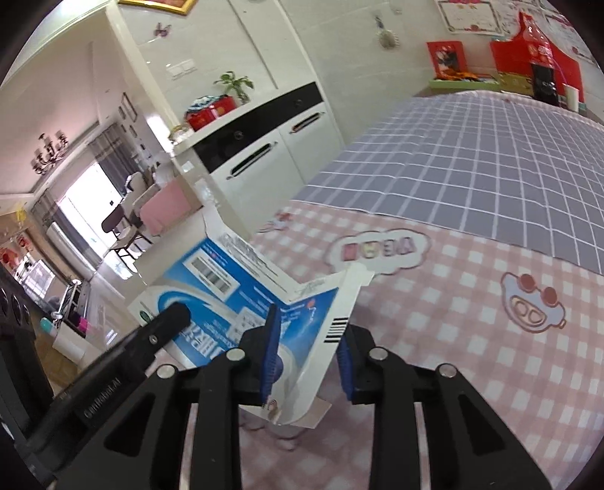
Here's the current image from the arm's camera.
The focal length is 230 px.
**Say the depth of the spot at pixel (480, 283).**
13.8 cm

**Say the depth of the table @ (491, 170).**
21.2 cm

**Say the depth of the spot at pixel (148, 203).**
209.3 cm

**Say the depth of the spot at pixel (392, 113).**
47.8 cm

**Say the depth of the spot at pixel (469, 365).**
10.5 cm

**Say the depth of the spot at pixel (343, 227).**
24.5 cm

